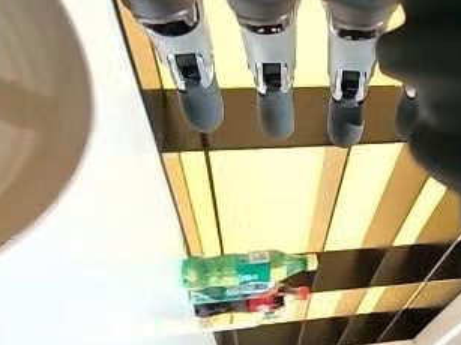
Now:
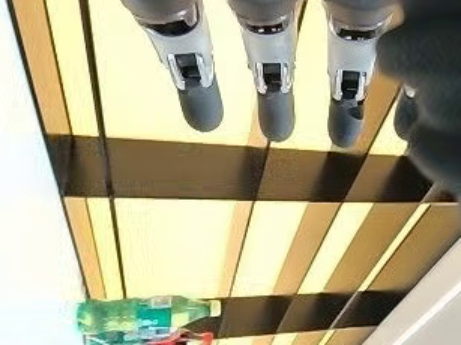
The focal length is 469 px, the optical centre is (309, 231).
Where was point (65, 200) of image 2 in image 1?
[162, 154]
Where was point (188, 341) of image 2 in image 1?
[285, 295]
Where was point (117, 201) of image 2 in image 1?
[212, 154]
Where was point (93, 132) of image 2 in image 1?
hidden
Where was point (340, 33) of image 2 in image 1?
on the gripper
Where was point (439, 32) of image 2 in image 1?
on the gripper
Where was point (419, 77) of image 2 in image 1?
on the gripper
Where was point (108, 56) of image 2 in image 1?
out of view
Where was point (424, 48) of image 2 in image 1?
on the gripper
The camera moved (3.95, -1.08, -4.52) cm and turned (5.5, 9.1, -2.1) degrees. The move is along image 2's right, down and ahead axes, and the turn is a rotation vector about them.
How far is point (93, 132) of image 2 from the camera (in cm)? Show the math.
Match in image 1: hidden, so can't triangulate
Depth ≈ 68.2 cm
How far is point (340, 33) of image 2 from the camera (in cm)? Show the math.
Match in image 1: it moves with the camera, so can't triangulate
Depth ≈ 14.6 cm
